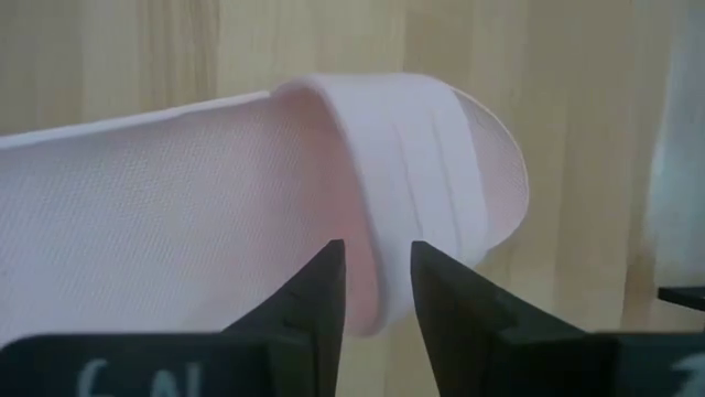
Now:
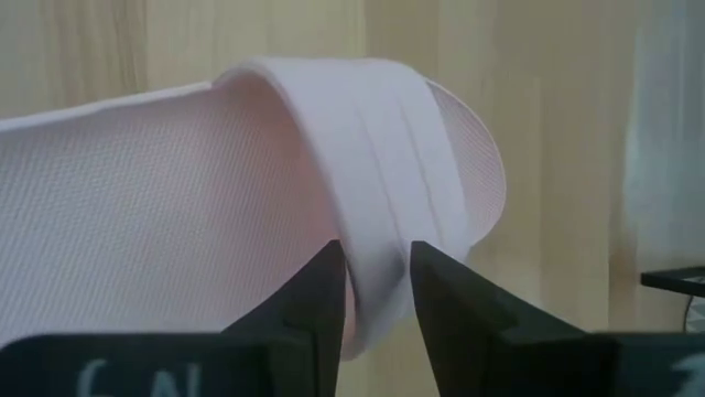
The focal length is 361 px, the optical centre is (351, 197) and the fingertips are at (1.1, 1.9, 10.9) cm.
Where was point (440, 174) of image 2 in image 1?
[467, 181]
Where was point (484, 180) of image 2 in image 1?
[506, 188]
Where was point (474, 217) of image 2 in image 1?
[493, 223]
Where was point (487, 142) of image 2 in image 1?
[512, 150]
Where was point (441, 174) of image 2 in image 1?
[468, 182]
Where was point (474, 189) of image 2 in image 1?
[496, 196]
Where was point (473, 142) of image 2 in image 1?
[498, 151]
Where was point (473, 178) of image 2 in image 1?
[496, 185]
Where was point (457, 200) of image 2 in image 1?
[481, 206]
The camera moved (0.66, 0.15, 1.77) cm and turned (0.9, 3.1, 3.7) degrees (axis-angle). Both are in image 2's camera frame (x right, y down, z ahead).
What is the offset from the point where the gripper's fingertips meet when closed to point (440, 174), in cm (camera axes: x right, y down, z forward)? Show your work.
Same point in image 1: (467, 181)
Lens distortion: small
Corrected for the turn = (467, 181) rotated by (-0.9, -3.1, -3.7) degrees = (445, 180)
Parallax in y = 180 - 174 = 6 px, too small to triangulate
Depth by eye ~ 12.8 cm
Right of the camera = (x - centre x) * depth / focal length = (440 - 351) * 12.8 / 361 = 3.2 cm
Down from the camera = (y - centre y) * depth / focal length = (174 - 197) * 12.8 / 361 = -0.8 cm
From the fingertips = (right, down, depth) - fingertips = (3.2, -0.8, 12.8) - (1.1, 1.9, 10.9) = (2.1, -2.7, 1.9) cm
Between the fingers? no
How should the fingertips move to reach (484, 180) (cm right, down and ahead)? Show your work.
Same point in image 1: (506, 188)
Lens distortion: small
Corrected for the turn = (506, 188) rotated by (-0.9, -3.1, -3.7) degrees = (483, 185)
Parallax in y = 185 - 180 = 5 px, too small to triangulate
Depth by eye ~ 17.3 cm
Right of the camera = (x - centre x) * depth / focal length = (484 - 351) * 17.3 / 361 = 6.4 cm
Down from the camera = (y - centre y) * depth / focal length = (180 - 197) * 17.3 / 361 = -0.8 cm
From the fingertips = (right, down, depth) - fingertips = (6.4, -0.8, 17.3) - (1.1, 1.9, 10.9) = (5.3, -2.7, 6.4) cm
Between the fingers? no
